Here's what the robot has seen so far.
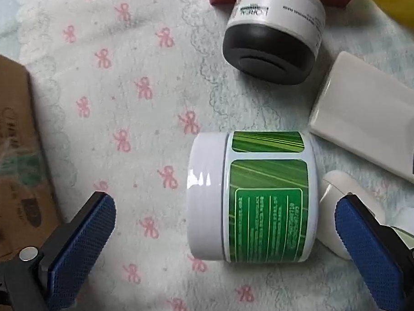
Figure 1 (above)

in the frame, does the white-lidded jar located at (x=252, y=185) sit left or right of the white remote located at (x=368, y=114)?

left

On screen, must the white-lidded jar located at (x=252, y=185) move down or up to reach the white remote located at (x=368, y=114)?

up

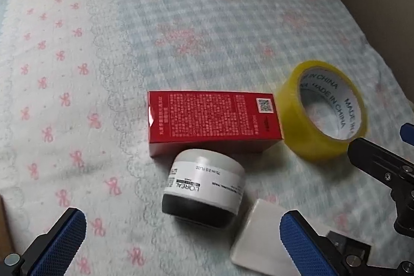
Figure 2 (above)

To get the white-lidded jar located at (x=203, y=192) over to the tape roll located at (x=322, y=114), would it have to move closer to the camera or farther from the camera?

farther

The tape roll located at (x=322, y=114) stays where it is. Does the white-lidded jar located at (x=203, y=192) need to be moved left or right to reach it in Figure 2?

right

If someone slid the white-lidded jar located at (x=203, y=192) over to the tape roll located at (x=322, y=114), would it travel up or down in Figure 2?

up

